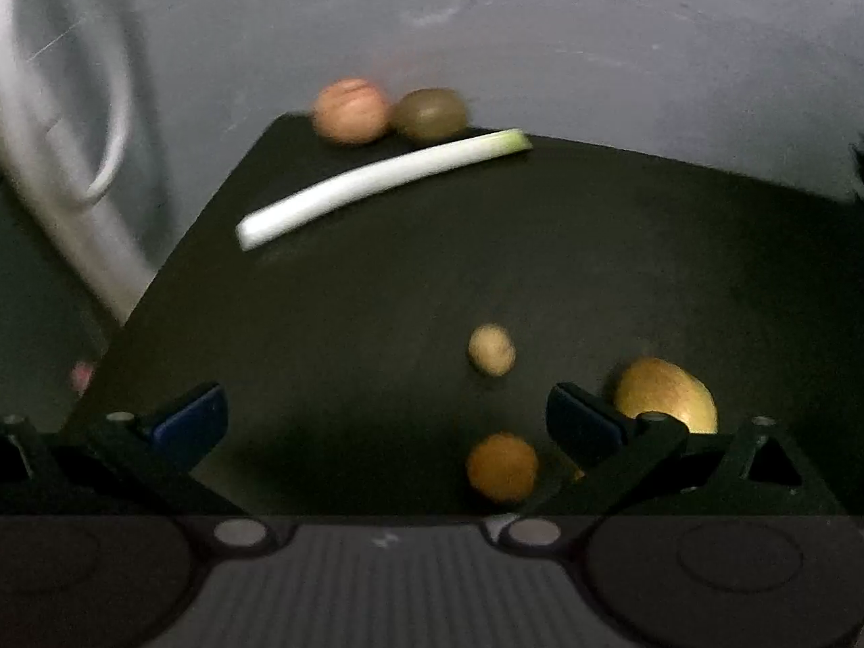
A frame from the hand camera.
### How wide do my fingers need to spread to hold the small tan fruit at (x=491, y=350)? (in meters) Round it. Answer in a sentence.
The true width of the small tan fruit at (x=491, y=350) is 0.03 meters.

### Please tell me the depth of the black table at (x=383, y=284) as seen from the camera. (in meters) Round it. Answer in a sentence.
The estimated depth of the black table at (x=383, y=284) from the camera is 0.35 meters.

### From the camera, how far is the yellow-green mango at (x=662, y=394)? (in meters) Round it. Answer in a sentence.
The yellow-green mango at (x=662, y=394) lies at roughly 0.22 meters from the camera.

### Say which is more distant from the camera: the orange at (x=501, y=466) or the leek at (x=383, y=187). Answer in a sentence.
In terms of distance to the camera, between the orange at (x=501, y=466) and the leek at (x=383, y=187) the larger belongs to the leek.

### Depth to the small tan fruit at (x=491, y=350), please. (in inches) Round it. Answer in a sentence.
In camera coordinates, the small tan fruit at (x=491, y=350) has a depth of 11 inches.

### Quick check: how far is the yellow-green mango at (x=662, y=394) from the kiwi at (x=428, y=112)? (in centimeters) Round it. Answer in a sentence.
The vector from the yellow-green mango at (x=662, y=394) to the kiwi at (x=428, y=112) has a length of 29 centimeters.

